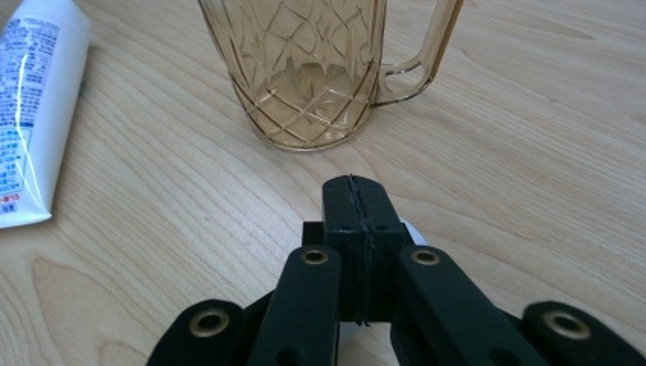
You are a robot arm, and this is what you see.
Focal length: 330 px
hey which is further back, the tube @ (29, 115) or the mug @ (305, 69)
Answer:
the tube
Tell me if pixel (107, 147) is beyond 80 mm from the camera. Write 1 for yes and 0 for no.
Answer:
1
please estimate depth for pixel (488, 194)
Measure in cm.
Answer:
roughly 14.3 cm
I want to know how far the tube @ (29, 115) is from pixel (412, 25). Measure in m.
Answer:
roughly 0.223 m
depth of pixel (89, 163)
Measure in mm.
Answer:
roughly 174 mm
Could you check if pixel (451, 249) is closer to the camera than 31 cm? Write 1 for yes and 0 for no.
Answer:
1
